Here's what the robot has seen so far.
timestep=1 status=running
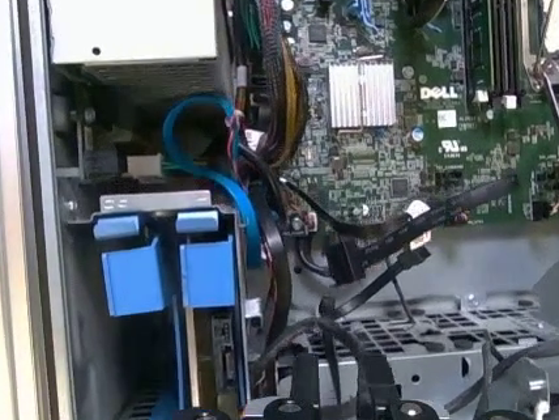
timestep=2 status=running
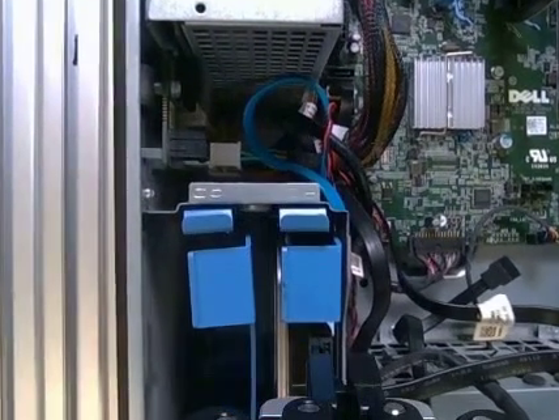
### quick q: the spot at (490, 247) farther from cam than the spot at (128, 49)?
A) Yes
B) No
A)

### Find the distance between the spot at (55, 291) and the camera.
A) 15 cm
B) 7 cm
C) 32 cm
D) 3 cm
C)

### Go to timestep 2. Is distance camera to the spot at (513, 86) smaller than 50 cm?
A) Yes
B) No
A)

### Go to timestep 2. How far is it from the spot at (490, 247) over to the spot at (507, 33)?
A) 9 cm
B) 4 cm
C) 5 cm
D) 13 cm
D)

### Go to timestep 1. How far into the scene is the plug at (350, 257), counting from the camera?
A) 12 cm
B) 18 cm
B)

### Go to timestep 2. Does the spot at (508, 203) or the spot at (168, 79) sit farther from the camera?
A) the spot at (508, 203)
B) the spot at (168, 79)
A)

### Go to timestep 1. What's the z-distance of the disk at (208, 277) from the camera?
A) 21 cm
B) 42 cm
A)

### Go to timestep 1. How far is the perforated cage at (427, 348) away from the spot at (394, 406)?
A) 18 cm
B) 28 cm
A)

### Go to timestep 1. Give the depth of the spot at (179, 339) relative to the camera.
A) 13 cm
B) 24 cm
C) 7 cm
B)

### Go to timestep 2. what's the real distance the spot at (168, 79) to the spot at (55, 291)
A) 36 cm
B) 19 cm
B)

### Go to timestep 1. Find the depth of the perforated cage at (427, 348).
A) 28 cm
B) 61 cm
A)

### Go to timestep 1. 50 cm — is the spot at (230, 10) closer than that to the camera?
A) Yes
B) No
A)

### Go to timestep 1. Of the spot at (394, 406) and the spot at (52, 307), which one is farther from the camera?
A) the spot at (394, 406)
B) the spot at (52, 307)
B)

